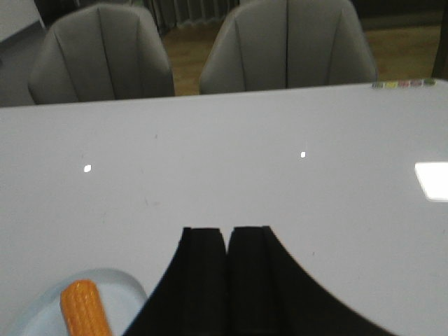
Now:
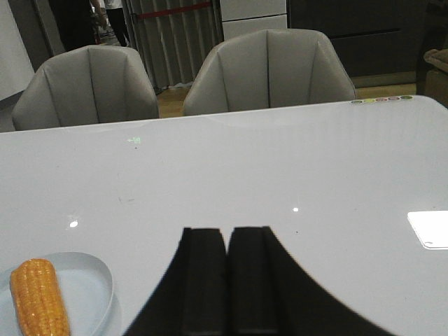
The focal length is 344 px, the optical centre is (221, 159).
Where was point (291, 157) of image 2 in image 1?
[309, 157]
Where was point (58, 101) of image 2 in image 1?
[71, 67]
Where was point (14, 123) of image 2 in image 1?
[30, 92]
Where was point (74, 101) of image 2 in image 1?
[87, 66]
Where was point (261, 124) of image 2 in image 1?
[279, 110]
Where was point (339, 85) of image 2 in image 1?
[362, 61]
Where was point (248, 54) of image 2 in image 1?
[266, 22]
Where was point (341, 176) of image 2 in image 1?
[358, 186]
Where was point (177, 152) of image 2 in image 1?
[196, 145]
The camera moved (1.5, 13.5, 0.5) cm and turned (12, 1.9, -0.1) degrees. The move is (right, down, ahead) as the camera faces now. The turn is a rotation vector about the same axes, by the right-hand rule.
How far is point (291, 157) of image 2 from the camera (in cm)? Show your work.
In image 1: (309, 157)
Lens distortion: small
Without the rotation = (309, 157) rotated by (-12, -1.9, 0.1) degrees = (299, 230)
Parallax in y = 230 - 157 = 73 px
Pixels from centre = 230 - 159 = 71 px
Depth = (focal length * move down - pixels from centre * move ahead) / parallax = (344 * 13.5 - 71 * 0.5) / 73 = (4644 - 35.5) / 73 = 4608.5 / 73 = 63.1 cm
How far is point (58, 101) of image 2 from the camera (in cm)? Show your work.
In image 1: (71, 67)
Lens distortion: small
Without the rotation = (71, 67) rotated by (-12, -1.9, 0.1) degrees = (63, 140)
Parallax in y = 140 - 101 = 39 px
Pixels from centre = 140 - 159 = -19 px
Depth = (focal length * move down - pixels from centre * move ahead) / parallax = (344 * 13.5 - (-19) * 0.5) / 39 = (4644 - (-9.5)) / 39 = 4653.5 / 39 = 119.3 cm
